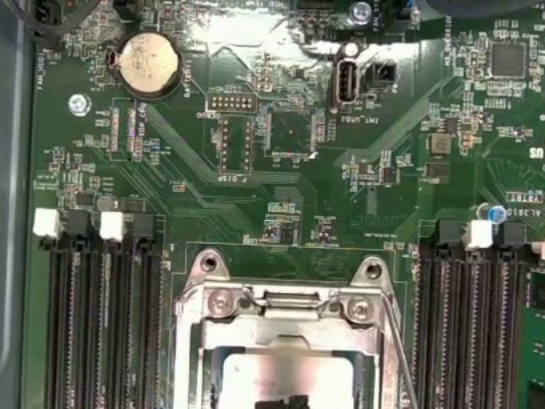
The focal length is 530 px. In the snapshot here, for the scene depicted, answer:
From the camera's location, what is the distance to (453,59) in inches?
7.23

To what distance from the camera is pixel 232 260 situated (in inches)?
7.07

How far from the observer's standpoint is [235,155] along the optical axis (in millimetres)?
180

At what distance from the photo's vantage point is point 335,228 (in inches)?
7.14

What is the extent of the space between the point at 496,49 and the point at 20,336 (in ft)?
0.623

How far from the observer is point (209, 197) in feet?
0.589

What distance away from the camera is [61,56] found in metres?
0.178

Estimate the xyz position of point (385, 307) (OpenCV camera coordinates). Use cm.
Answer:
(3.8, 3.4, 17.9)

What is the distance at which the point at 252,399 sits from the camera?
17.0 centimetres

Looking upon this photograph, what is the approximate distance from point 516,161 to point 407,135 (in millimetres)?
39

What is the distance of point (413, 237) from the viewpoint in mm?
182

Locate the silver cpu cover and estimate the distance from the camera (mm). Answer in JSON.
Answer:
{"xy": [191, 388], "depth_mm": 176}

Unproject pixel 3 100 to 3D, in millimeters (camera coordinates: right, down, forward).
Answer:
(-84, -33, 162)

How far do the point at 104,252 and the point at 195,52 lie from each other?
0.074 metres

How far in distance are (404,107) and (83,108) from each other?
109 mm
